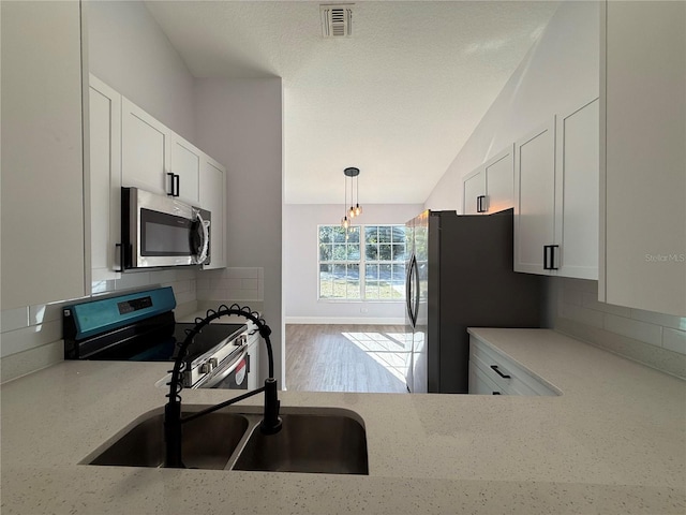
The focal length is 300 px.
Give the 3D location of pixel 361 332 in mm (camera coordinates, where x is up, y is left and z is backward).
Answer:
(-1383, -348, -5531)

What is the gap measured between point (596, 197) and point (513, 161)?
2.55 ft

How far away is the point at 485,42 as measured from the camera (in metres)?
2.21

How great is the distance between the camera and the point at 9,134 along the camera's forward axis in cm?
60

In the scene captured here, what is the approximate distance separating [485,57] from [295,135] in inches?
84.1

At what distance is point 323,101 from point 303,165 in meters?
1.59

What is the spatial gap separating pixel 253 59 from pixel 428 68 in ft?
4.67

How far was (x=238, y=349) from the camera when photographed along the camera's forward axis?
1.88 metres

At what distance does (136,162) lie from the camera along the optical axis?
4.98 ft

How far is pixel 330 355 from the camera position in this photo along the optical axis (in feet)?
13.8

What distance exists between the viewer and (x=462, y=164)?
3.79 meters

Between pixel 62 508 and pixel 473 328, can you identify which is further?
pixel 473 328

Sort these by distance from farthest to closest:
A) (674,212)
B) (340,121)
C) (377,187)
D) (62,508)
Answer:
1. (377,187)
2. (340,121)
3. (674,212)
4. (62,508)

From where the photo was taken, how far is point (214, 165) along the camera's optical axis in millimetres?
2371

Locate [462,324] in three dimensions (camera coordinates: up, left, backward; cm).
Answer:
(-46, -82, -204)

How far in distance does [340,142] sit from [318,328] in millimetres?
3516

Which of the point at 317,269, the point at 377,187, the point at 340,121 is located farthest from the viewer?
the point at 317,269

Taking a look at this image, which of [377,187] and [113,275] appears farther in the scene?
[377,187]

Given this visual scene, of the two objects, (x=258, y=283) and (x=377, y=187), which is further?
(x=377, y=187)

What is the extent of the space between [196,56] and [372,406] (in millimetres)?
2804

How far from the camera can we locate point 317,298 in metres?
6.26

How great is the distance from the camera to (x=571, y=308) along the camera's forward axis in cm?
185

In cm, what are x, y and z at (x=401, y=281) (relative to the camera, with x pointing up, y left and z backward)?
(-51, -125, -635)
